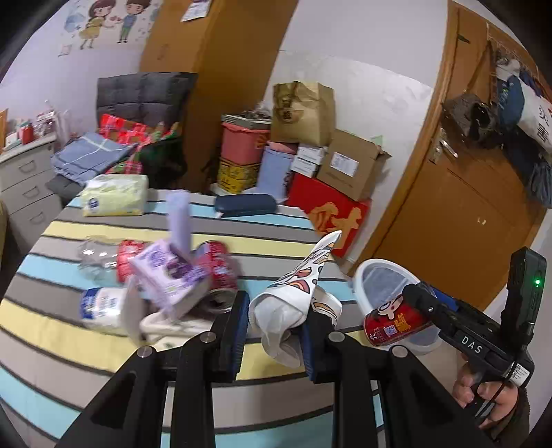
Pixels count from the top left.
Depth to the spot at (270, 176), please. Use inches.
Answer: It's 41.0 inches away.
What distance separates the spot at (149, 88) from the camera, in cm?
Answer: Somewhere near 52.9 centimeters.
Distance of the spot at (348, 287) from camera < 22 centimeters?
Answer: No
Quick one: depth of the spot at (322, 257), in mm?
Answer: It's 138 millimeters away.
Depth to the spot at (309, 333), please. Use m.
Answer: 0.080 meters, roughly.
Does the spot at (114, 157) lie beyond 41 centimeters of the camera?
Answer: Yes
